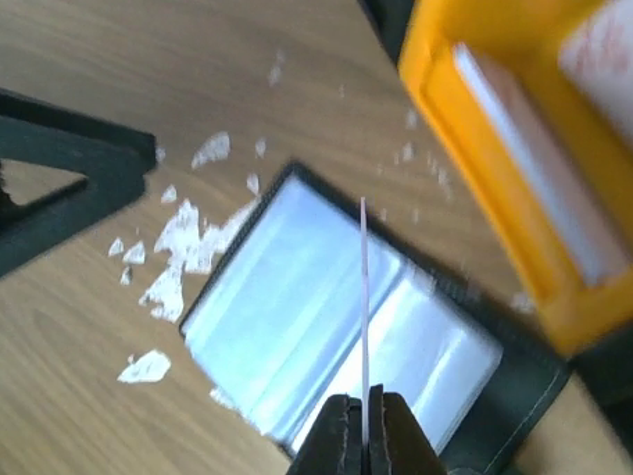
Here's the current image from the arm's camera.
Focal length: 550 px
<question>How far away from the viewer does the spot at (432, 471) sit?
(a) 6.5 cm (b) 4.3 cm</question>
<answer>(a)</answer>
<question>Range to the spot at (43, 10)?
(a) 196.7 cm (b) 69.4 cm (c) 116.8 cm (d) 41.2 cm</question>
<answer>(d)</answer>
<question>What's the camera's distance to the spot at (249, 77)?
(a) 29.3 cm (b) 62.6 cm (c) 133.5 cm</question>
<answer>(a)</answer>
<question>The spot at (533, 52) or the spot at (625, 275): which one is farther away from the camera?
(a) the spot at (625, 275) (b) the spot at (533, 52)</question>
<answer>(b)</answer>
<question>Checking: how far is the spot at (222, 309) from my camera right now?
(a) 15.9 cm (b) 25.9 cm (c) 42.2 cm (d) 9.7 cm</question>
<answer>(b)</answer>
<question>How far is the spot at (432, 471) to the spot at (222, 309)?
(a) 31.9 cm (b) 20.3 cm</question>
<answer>(b)</answer>
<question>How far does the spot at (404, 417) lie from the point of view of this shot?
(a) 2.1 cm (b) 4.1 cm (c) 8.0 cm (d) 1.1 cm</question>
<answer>(c)</answer>
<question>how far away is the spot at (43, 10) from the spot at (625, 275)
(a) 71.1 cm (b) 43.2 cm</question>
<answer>(b)</answer>
